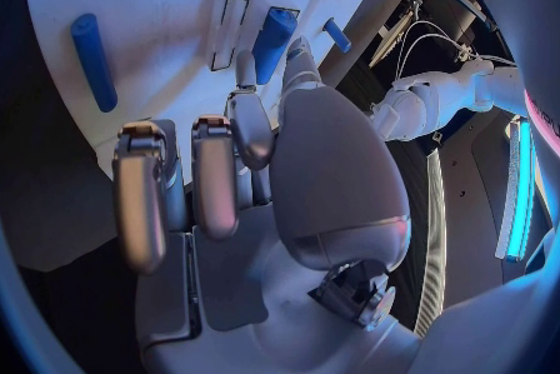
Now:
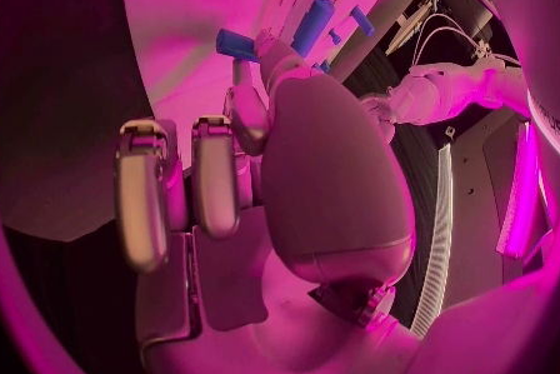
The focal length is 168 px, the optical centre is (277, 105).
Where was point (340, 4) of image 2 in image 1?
[308, 17]
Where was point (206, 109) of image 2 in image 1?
hidden
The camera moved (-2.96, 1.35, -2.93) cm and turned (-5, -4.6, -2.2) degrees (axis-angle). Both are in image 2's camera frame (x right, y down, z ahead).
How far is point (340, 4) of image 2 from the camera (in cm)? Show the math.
In image 1: (308, 17)
Lens distortion: too large to triangulate
Depth by eye ≈ 21.3 cm
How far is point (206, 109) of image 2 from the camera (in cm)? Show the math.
In image 1: hidden, so can't triangulate
Depth by eye ≈ 20.7 cm
